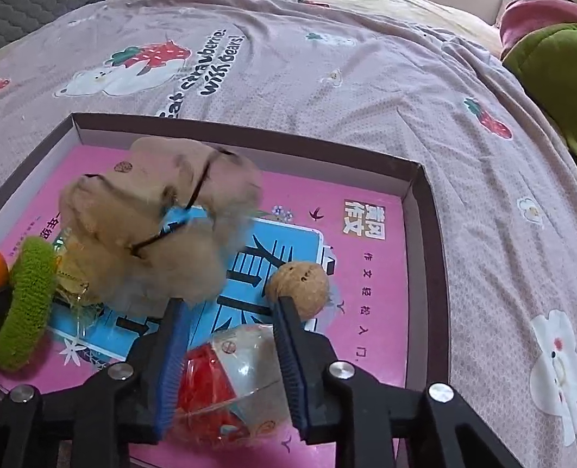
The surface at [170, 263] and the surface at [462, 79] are 48.6 centimeters apart.
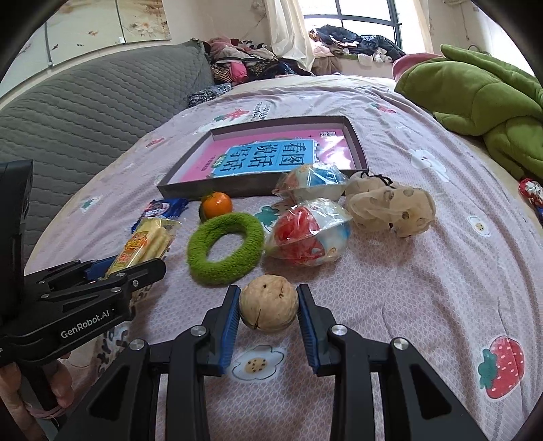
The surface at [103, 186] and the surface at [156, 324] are 49.7 centimeters apart.
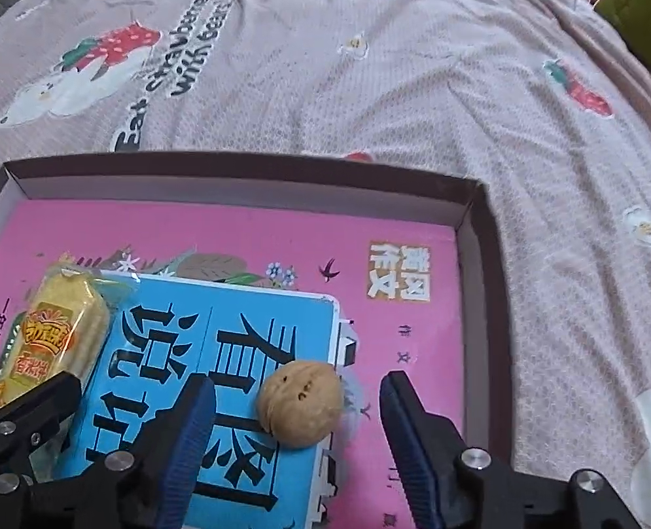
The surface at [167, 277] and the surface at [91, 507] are 14.3 centimeters apart.
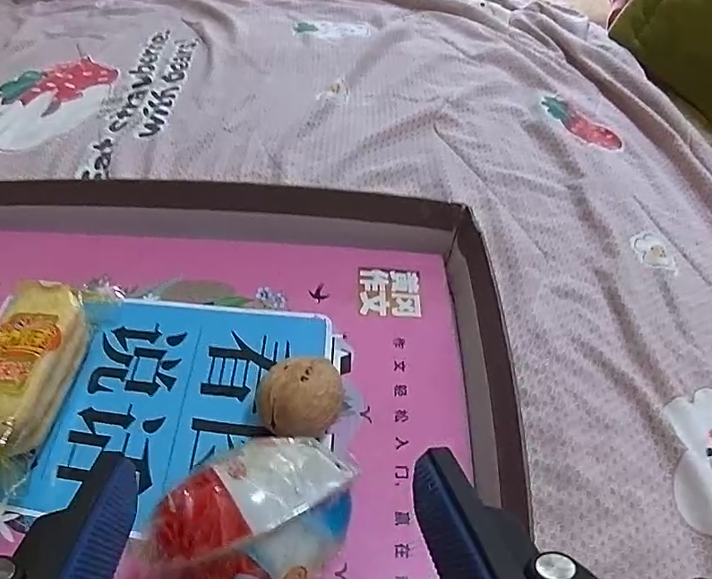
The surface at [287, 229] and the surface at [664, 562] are 23.9 centimeters apart.
